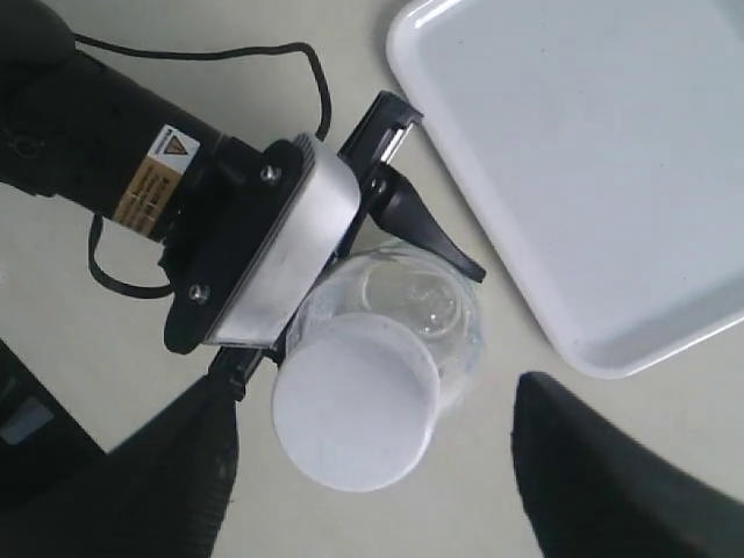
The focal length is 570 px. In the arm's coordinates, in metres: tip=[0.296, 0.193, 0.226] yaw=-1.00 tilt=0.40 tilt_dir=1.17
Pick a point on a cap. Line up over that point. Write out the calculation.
Cap: pixel (353, 401)
Where the gripper would land: (388, 402)
Gap right in the image ≈ -0.008 m
Gap up in the image ≈ -0.001 m
Image right, in the arm's axes = (cos(yaw), sin(yaw)) = (cos(-1.00), sin(-1.00)) = (0.540, -0.841)
Image up, in the arm's axes = (-sin(yaw), cos(yaw)) = (0.841, 0.540)
Move = gap right × image right + gap up × image up = -0.008 × (0.540, -0.841) + (-0.001) × (0.841, 0.540) = (-0.005, 0.006) m
Target = tip + move = (0.296, 0.193) + (-0.005, 0.006) = (0.291, 0.199) m
Length of the move = √((-0.005)² + 0.006²) = 0.008 m
Lined up before moving (within 0.02 m)? 0.008 < 0.02, so yes
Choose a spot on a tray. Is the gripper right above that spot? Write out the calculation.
Tray: pixel (582, 151)
Where the gripper would land: (388, 402)
Gap right in the image ≈ 0.072 m
Gap up in the image ≈ 0.094 m
Image right, in the arm's axes = (cos(yaw), sin(yaw)) = (cos(-1.00), sin(-1.00)) = (0.540, -0.841)
Image up, in the arm's axes = (-sin(yaw), cos(yaw)) = (0.841, 0.540)
Move = gap right × image right + gap up × image up = 0.072 × (0.540, -0.841) + 0.094 × (0.841, 0.540) = (0.118, -0.010) m
Target = tip + move = (0.296, 0.193) + (0.118, -0.010) = (0.414, 0.183) m
Length of the move = √(0.118² + (-0.010)²) = 0.118 m
Lined up (within 0.02 m)? 0.118 ≥ 0.02, so no
